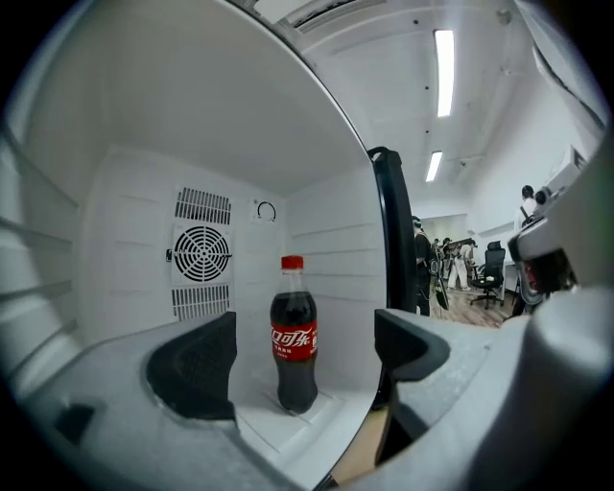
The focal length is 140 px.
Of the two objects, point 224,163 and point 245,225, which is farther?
point 245,225

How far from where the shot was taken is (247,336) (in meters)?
0.24

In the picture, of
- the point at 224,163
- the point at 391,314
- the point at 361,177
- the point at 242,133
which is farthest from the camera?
the point at 361,177

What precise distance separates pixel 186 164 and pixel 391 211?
337 mm

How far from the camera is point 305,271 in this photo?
29.1cm

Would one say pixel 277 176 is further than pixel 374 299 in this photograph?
Yes

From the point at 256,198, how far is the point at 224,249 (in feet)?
0.40

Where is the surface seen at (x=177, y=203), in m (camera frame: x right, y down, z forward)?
(-0.191, -0.059, 0.166)

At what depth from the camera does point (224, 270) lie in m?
0.22

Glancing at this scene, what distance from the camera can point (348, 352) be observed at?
0.22 metres

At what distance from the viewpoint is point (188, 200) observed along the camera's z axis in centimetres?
17.9

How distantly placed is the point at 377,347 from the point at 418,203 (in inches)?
224.36

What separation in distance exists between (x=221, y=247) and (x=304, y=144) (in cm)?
20.1

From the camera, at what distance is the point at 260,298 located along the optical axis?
26.8cm

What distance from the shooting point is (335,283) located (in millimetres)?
248

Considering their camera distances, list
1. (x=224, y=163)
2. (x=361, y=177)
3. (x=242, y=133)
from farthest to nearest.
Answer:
(x=361, y=177), (x=224, y=163), (x=242, y=133)

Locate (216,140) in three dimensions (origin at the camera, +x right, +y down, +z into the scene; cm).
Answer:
(-11.9, -13.6, 14.7)

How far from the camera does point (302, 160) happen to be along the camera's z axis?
20.9cm

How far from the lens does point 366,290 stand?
0.704 feet

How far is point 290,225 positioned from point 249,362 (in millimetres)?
299

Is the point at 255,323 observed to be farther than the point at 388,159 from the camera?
Yes

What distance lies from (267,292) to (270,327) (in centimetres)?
7.8

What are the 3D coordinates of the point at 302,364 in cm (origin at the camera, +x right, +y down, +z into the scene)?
(-0.6, 15.3, 15.2)
